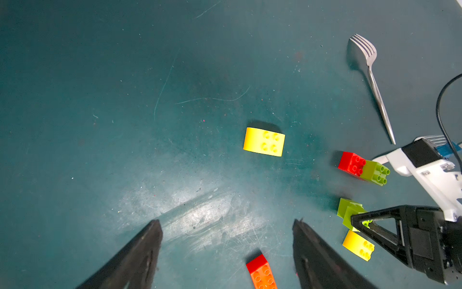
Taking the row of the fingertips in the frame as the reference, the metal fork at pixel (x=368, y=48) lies above it.
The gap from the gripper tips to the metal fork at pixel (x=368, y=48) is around 0.37 m.
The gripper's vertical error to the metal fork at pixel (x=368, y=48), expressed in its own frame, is 0.09 m up.
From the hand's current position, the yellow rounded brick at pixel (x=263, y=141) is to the right.
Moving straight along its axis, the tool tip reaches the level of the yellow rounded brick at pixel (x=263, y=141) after 0.14 m.
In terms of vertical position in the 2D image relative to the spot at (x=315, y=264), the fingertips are further up.
